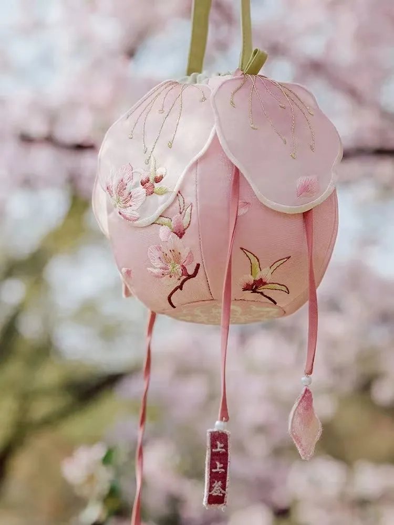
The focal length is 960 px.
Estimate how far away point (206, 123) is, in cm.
68.7
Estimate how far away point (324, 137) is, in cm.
71.3
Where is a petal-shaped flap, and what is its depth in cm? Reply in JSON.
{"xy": [155, 149], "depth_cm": 69.4}
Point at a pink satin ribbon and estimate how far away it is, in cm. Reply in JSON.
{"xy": [227, 294], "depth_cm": 66.9}
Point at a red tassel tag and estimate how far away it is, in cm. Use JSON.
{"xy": [217, 468], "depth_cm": 66.6}
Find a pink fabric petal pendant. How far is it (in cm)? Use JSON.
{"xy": [304, 424], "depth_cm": 69.3}
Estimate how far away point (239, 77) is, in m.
0.705
